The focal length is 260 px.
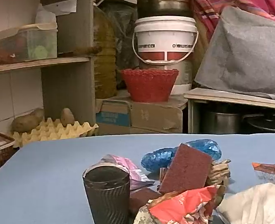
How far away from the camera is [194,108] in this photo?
1010mm

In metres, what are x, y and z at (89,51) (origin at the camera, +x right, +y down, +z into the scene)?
(-0.182, -0.235, 0.947)

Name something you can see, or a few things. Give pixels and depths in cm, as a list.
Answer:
- desk [55, 192]: 40.0 cm
- black cup [109, 203]: 28.1 cm

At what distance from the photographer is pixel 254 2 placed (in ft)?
3.733

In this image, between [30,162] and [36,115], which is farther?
[36,115]

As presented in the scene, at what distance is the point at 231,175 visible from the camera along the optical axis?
43.7 cm

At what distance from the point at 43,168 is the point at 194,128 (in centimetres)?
68.6

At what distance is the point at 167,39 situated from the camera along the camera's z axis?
3.747 feet

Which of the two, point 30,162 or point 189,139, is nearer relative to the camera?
point 30,162

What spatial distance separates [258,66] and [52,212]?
3.041 feet

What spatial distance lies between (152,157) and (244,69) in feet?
2.457

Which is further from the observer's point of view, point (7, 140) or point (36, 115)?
point (36, 115)

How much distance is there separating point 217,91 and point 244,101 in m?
0.214

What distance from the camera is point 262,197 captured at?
0.938 feet

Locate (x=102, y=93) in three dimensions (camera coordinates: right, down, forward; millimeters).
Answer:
(-153, -82, 1124)

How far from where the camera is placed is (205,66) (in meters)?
1.160

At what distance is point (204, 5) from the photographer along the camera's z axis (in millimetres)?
1286

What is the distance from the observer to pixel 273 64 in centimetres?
90.7
